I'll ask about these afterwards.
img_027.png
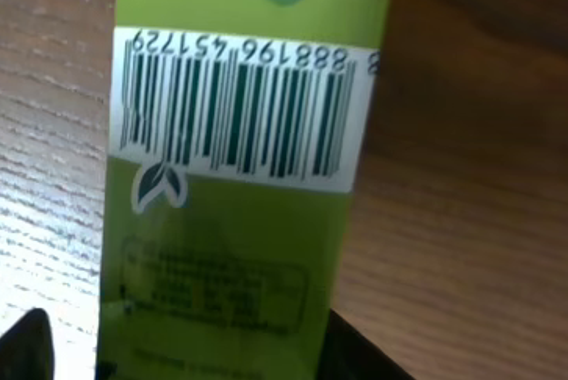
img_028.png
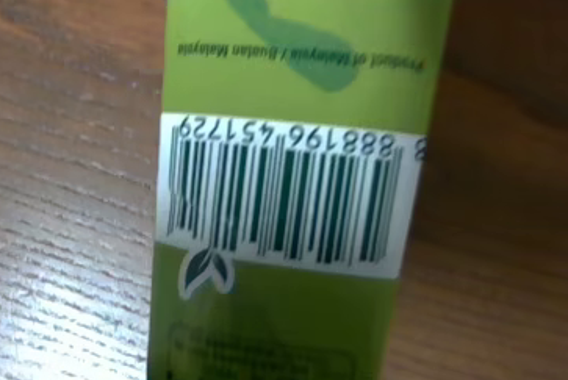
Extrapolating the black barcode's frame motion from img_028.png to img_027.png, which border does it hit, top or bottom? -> Top
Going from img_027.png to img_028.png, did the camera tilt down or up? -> Up
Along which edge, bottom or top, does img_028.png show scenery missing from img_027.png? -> Top
